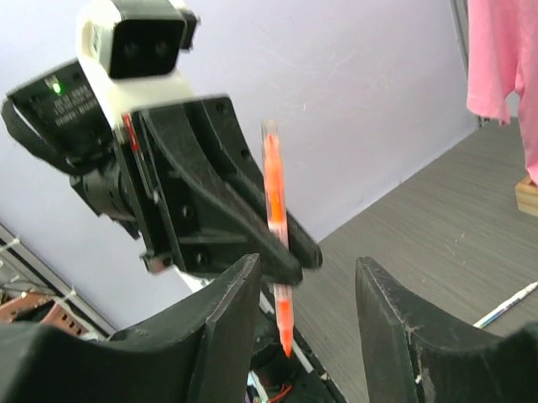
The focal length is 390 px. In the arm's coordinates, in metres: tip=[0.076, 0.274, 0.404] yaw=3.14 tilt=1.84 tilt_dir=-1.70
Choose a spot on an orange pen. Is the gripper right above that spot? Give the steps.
Orange pen: at (272, 160)
Where the gripper would land: below the image
Gap right in the image: about -0.008 m
Gap up in the image: about 0.055 m
Image right, in the arm's axes = (cos(yaw), sin(yaw)) = (cos(3.14), sin(3.14)) = (-1.000, 0.002)
Image up, in the arm's axes = (-sin(yaw), cos(yaw)) = (-0.002, -1.000)
Move = gap right * image right + gap up * image up = -0.008 * (-1.000, 0.002) + 0.055 * (-0.002, -1.000) = (0.008, -0.055) m
Goal = tip + move = (0.076, 0.274) + (0.008, -0.055) = (0.084, 0.219) m
Length of the move = sqrt(0.008^2 + (-0.055)^2) = 0.056 m
Lined up (within 0.02 m)? 0.056 >= 0.02, so no
